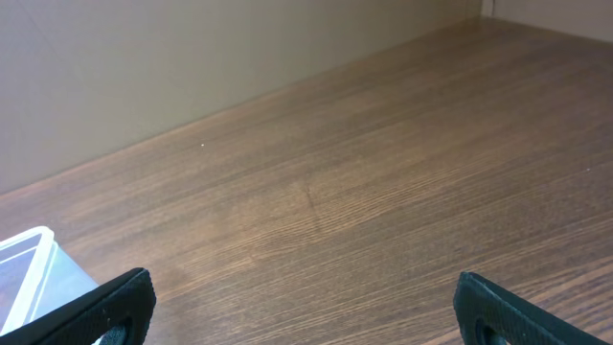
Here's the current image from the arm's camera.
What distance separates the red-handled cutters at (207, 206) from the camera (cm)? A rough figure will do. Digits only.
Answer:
Not in the image
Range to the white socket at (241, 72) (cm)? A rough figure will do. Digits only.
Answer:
Not in frame
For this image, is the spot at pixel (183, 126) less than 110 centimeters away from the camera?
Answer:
Yep
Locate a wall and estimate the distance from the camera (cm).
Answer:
(144, 57), 53 centimeters
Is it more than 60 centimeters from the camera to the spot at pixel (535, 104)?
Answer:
Nope
